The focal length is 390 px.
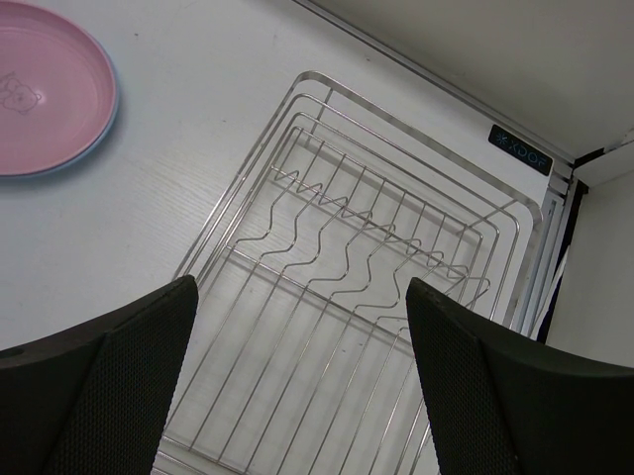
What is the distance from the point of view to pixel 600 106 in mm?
508

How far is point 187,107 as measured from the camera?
46.6cm

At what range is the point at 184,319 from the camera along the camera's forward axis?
0.135m

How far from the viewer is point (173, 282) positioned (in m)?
0.132

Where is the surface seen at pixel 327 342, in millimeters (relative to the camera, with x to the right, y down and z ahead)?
(11, 114, 445)

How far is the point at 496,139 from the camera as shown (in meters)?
0.560

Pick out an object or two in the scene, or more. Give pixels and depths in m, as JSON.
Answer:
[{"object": "small dark label", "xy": [520, 148], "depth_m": 0.567}]

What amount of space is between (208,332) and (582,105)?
563mm

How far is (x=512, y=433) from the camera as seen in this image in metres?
0.069

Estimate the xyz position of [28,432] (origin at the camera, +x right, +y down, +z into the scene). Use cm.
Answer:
(-4.8, 3.1, 6.3)

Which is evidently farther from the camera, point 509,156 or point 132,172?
point 509,156

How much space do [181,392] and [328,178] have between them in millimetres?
295

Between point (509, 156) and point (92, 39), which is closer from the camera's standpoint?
point (92, 39)

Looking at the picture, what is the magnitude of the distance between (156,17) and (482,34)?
0.413m

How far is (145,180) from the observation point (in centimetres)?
43.7

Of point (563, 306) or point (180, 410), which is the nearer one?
point (180, 410)

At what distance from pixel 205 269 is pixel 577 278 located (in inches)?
20.80

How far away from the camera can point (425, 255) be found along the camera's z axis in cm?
49.3
